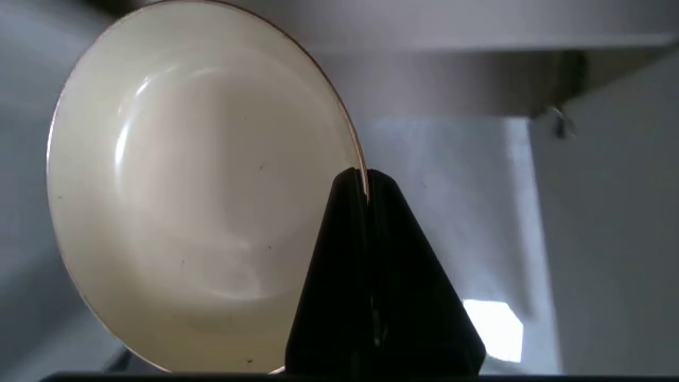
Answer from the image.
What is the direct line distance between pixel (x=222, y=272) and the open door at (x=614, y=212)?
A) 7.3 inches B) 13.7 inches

B) 13.7 inches

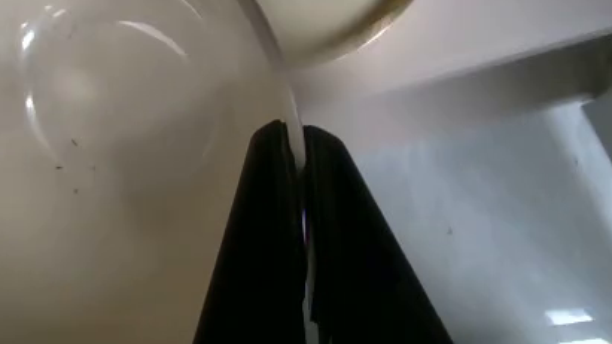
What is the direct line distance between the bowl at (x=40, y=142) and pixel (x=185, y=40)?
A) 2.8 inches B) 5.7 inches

A) 2.8 inches

